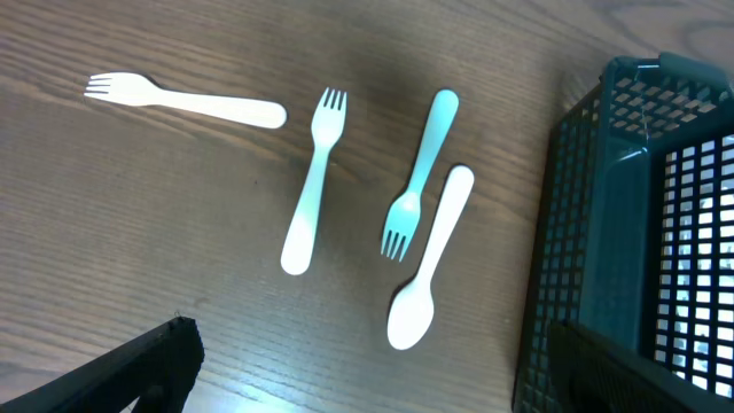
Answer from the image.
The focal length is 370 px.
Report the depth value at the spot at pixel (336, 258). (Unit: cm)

29.9

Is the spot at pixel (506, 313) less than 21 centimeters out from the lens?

no

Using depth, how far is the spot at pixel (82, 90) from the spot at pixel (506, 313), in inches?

15.4

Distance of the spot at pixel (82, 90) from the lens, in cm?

29.7

